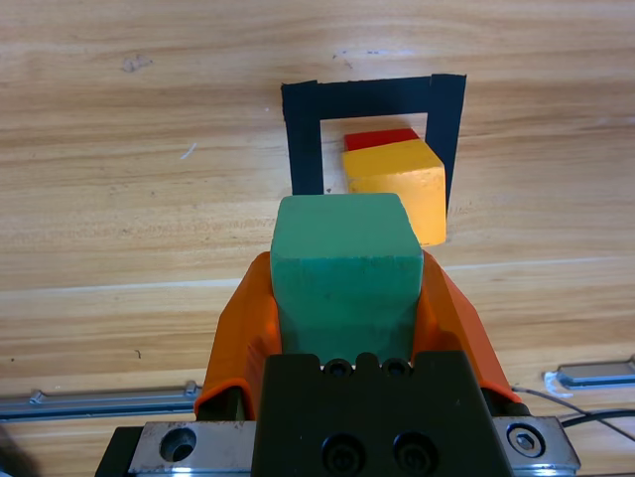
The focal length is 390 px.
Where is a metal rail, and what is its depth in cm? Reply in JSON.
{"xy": [94, 402], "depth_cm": 33.3}
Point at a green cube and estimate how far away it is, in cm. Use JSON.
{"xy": [344, 269], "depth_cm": 10.4}
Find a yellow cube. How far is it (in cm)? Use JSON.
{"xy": [397, 183], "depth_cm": 16.1}
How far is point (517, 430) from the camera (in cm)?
6.9
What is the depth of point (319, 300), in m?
0.109
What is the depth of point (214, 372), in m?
0.089
